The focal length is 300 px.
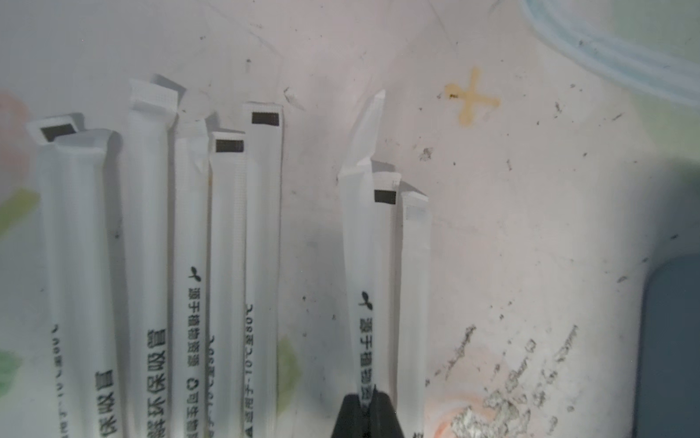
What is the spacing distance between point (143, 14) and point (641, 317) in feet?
0.776

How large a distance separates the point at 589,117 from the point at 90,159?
0.204 m

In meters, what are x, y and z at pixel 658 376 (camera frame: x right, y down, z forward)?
(0.127, 0.060, 0.113)

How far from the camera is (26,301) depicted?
11.5 centimetres

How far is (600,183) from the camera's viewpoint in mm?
124

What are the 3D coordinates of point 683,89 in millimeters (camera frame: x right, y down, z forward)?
(151, -55, 128)

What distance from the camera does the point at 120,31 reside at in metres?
0.123

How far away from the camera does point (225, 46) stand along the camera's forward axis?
0.124 meters

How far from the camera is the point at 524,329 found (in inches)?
4.71

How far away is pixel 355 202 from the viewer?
0.119 m

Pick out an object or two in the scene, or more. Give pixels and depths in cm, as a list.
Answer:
- tabletop (524, 197): 12.3 cm

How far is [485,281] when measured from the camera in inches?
4.74

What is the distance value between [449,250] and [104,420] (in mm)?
144

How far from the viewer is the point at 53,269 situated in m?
0.115

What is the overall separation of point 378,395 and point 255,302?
0.056 m
